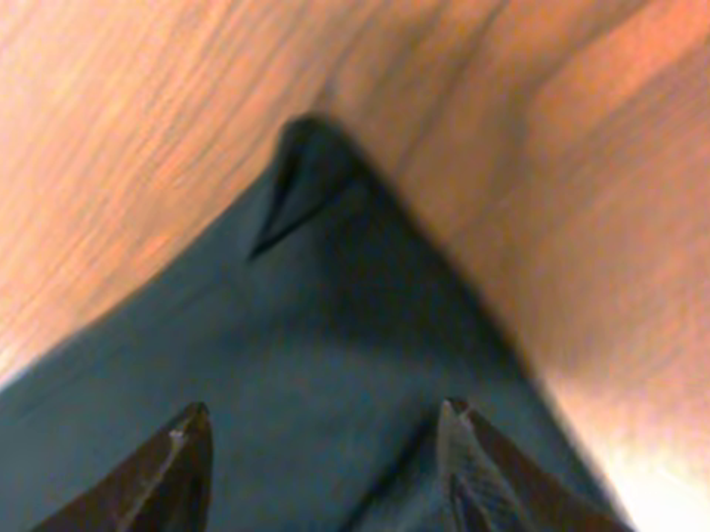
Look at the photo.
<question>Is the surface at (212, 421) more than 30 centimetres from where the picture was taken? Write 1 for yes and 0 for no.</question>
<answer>0</answer>
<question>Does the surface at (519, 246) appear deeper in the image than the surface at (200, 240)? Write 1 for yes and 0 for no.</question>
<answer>0</answer>
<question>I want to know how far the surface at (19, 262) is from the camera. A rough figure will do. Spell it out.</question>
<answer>Twenty centimetres.</answer>
